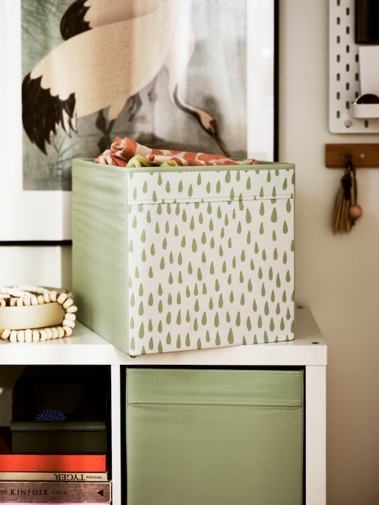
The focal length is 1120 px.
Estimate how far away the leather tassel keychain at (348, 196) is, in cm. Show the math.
Edge pixels: (351, 159), (340, 233)
Actual span ~ 15.8 cm
Span in the image = sqrt((351 - 340)**2 + (233 - 159)**2) = 75 px
Distance = focal length * actual span / span in the image = 1120 * 15.8 / 75 = 235.9 cm
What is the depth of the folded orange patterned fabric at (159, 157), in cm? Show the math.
Edge pixels: (109, 148), (256, 163)
Actual span ~ 27.9 cm
Span in the image = sqrt((256 - 109)**2 + (163 - 148)**2) = 148 px
Distance = focal length * actual span / span in the image = 1120 * 27.9 / 148 = 211.1 cm
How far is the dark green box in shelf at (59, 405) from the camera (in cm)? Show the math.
Edge pixels: (11, 410), (109, 410)
Actual span ~ 19.3 cm
Span in the image = 109 - 11 = 98 px
Distance = focal length * actual span / span in the image = 1120 * 19.3 / 98 = 220.6 cm
